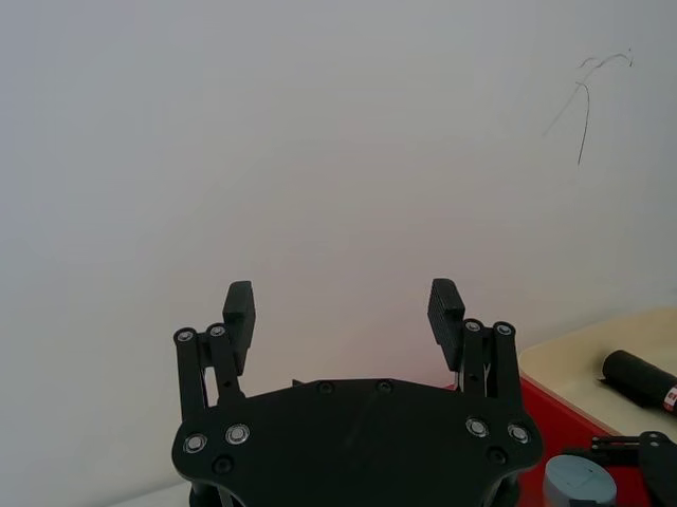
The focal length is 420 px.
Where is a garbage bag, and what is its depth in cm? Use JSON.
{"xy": [643, 378], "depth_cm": 57.4}
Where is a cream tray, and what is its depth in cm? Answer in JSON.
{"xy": [562, 363], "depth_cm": 59.5}
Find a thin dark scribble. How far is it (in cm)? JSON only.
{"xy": [587, 106], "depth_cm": 55.0}
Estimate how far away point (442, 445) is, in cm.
10.3
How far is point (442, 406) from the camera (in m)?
0.114
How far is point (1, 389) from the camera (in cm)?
36.6
